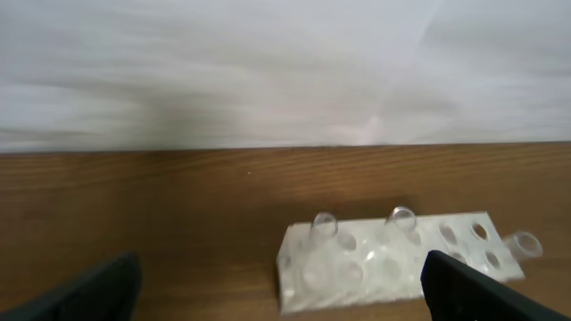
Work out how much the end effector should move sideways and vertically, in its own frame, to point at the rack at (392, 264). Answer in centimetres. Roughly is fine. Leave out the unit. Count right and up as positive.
[8, -9]
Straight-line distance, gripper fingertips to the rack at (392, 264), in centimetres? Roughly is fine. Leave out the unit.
15
